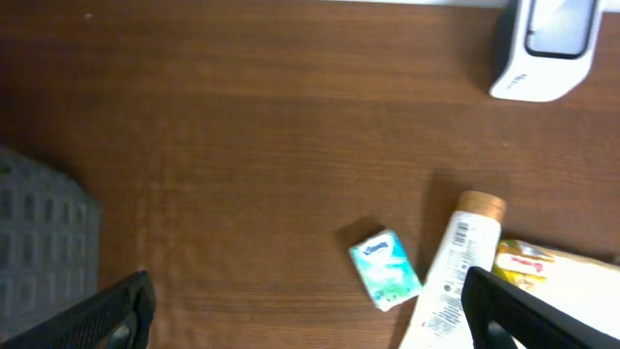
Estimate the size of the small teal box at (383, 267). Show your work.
True size ≈ 7.5 cm
Opposite edges: (370, 239), (401, 302)
Size in the image = √((401 − 370)² + (302 − 239)²) = 70 px
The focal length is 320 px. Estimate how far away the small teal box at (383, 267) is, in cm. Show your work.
Distance from the camera = focal length × true size / size in the image = 320 × 7.5 / 70 = 34.3 cm
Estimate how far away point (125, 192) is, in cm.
38.7
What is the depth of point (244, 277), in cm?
36.7
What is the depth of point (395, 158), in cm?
39.8
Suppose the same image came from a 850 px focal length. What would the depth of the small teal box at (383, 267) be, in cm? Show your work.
Distance from the camera = focal length × true size / size in the image = 850 × 7.5 / 70 = 91.1 cm
